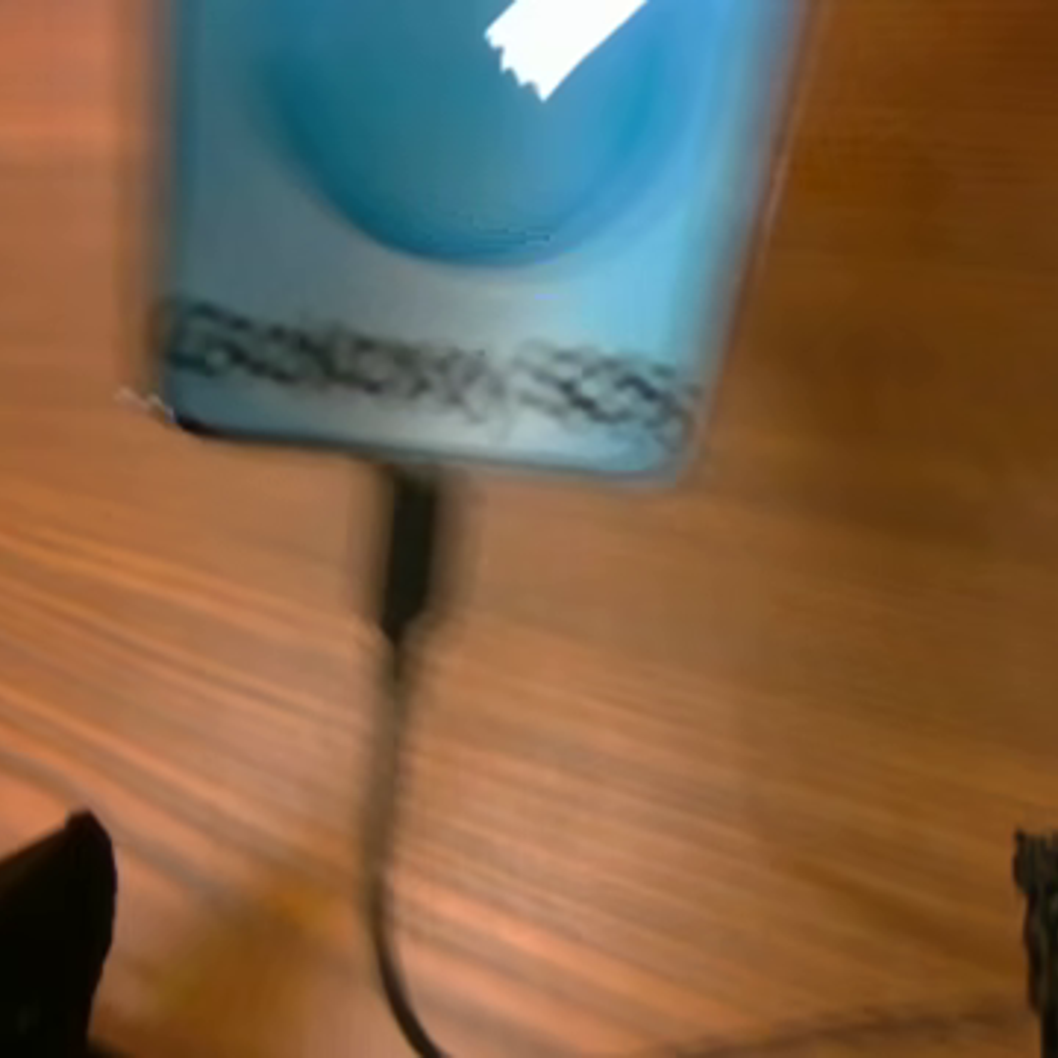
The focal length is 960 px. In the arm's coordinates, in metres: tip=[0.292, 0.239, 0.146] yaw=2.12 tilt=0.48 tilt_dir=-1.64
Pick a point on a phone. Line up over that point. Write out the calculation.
Phone: at (468, 174)
Spot straight below the gripper: (825, 578)
Offset right in the image ≈ -0.020 m
Offset up in the image ≈ 0.071 m
Image right, in the arm's axes = (cos(yaw), sin(yaw)) = (cos(2.12), sin(2.12)) = (-0.522, 0.853)
Image up, in the arm's axes = (-sin(yaw), cos(yaw)) = (-0.853, -0.522)
Move = offset right * image right + offset up * image up = -0.020 * (-0.522, 0.853) + 0.071 * (-0.853, -0.522) = (-0.050, -0.054) m
New position = tip + move = (0.292, 0.239) + (-0.050, -0.054) = (0.242, 0.185) m
Distance to move = sqrt((-0.050)^2 + (-0.054)^2) = 0.074 m
Lined up before the move (within 0.02 m)? 0.074 >= 0.02, so no
